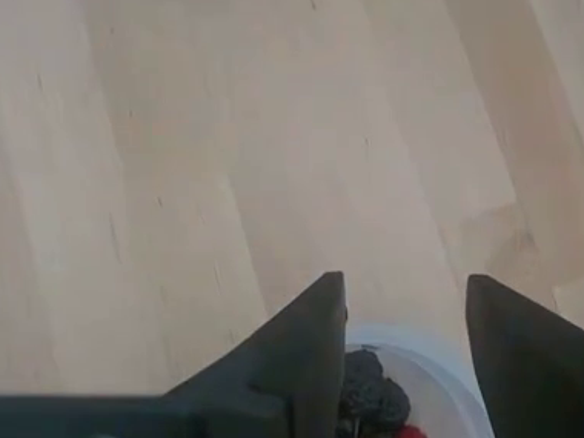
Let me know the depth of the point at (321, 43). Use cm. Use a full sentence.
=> The distance from the camera to the point at (321, 43) is 26.9 centimetres.
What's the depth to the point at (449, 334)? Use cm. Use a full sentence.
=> The estimated depth of the point at (449, 334) from the camera is 23.7 centimetres.
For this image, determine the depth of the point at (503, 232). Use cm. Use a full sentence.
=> The camera sees the point at (503, 232) at a depth of 24.7 centimetres.
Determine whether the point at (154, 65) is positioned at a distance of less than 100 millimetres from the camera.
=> no
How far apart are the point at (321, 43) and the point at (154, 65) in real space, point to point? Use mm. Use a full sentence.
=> The distance separating the point at (321, 43) and the point at (154, 65) is roughly 87 millimetres.
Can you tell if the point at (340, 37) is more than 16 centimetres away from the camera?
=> yes
